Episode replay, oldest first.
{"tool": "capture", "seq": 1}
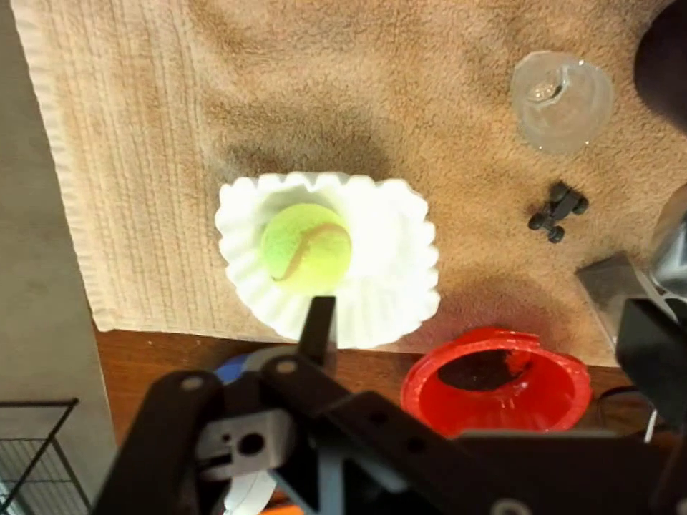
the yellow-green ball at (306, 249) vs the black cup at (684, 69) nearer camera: the black cup
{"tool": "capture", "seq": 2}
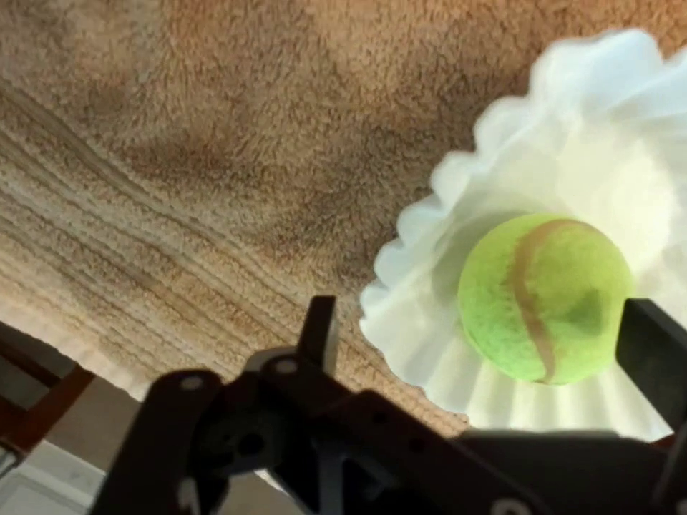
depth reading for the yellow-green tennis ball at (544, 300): 0.169 m
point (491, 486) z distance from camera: 0.072 m
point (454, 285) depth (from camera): 0.217 m
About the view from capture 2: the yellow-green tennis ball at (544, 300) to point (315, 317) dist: 0.079 m
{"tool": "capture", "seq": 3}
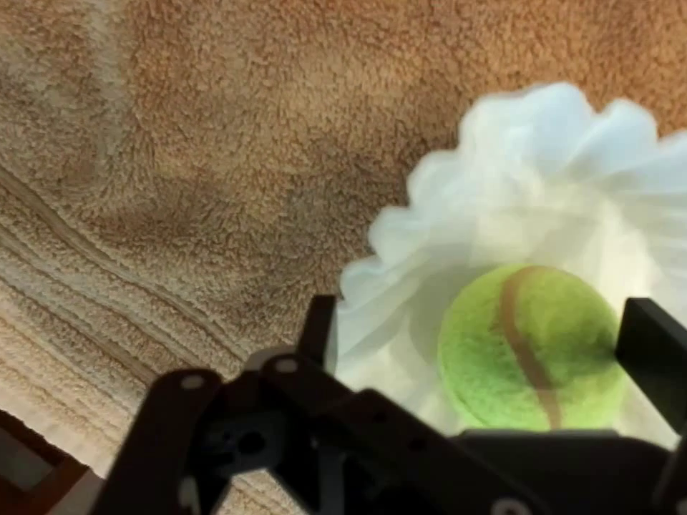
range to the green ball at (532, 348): 0.157 m
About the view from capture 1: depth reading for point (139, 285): 0.438 m
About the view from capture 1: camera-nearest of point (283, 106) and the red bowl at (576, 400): point (283, 106)
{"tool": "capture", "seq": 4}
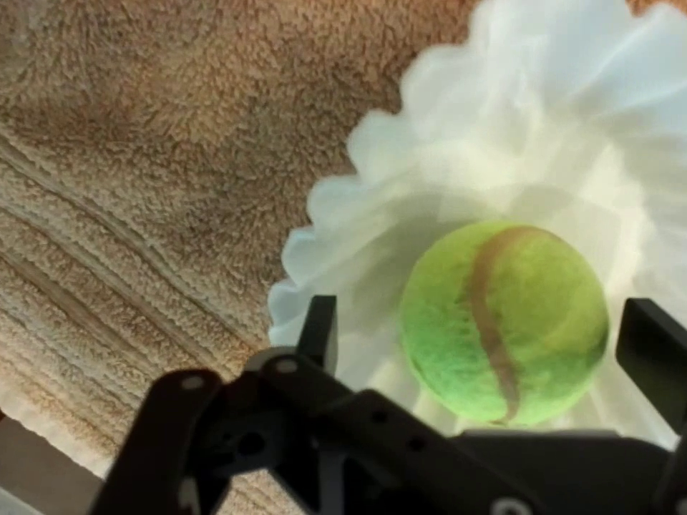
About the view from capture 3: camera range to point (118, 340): 0.242 m
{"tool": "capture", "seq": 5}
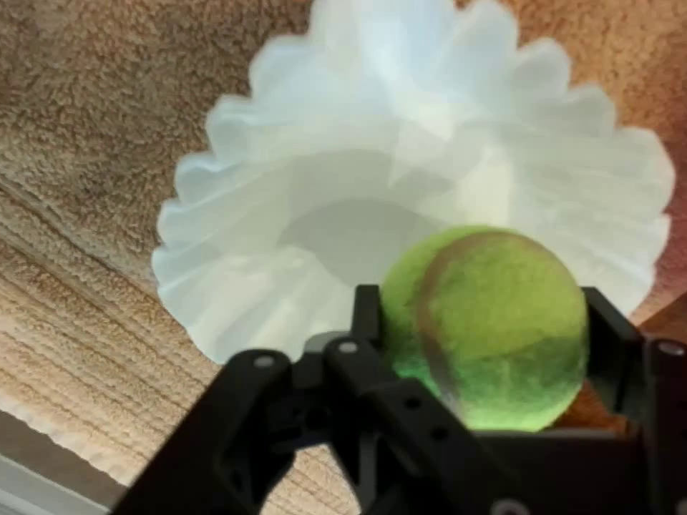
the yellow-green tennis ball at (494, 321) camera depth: 0.134 m
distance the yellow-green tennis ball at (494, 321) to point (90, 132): 0.157 m
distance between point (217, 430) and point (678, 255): 0.200 m
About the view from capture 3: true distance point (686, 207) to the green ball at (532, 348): 0.062 m
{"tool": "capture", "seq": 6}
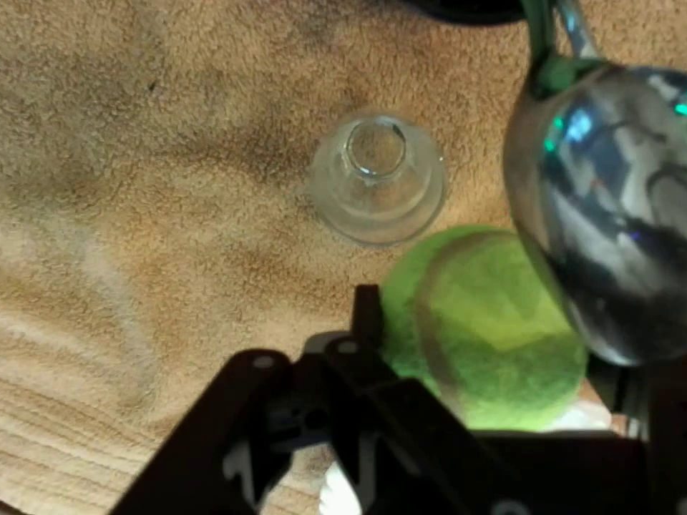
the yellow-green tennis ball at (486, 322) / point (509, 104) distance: 0.136 m
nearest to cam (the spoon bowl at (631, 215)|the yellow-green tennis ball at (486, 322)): the spoon bowl
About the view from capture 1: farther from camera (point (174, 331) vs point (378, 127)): point (174, 331)
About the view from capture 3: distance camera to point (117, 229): 0.225 m
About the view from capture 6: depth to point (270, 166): 0.251 m
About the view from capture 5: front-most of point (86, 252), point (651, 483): point (651, 483)
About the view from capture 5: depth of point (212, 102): 0.188 m
